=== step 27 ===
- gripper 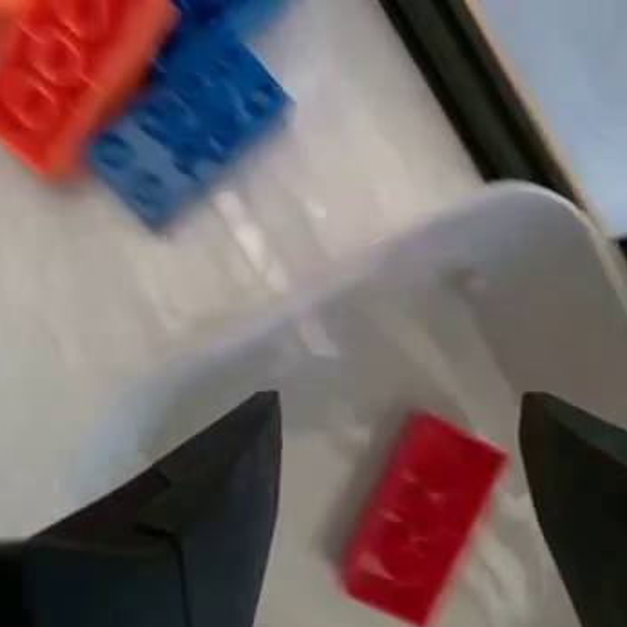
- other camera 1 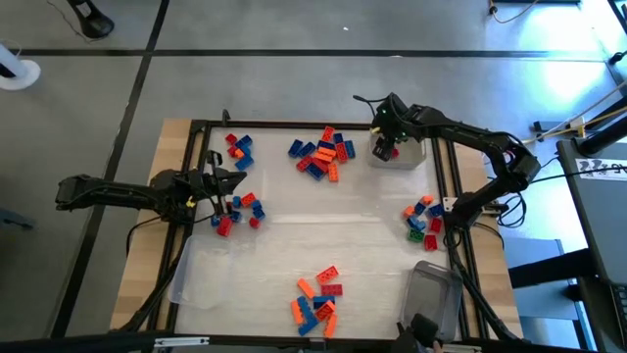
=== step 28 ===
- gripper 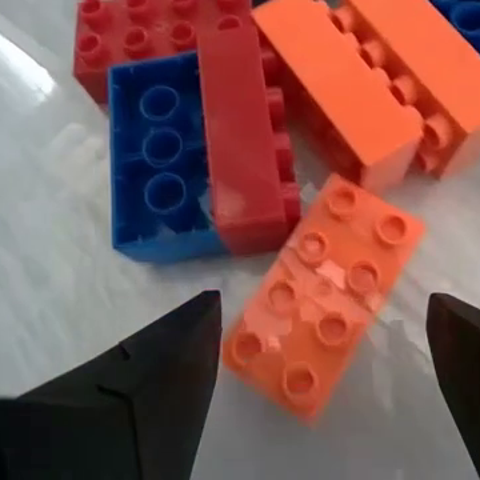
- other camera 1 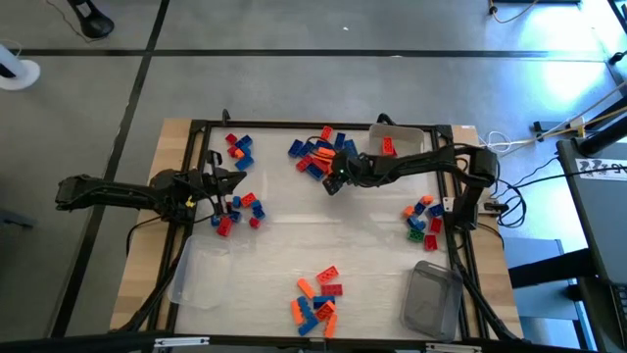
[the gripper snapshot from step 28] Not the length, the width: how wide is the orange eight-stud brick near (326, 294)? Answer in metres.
0.032
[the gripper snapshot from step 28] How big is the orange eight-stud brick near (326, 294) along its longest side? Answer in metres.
0.063
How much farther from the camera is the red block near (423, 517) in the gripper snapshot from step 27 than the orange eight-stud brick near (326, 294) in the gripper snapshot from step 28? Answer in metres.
0.083
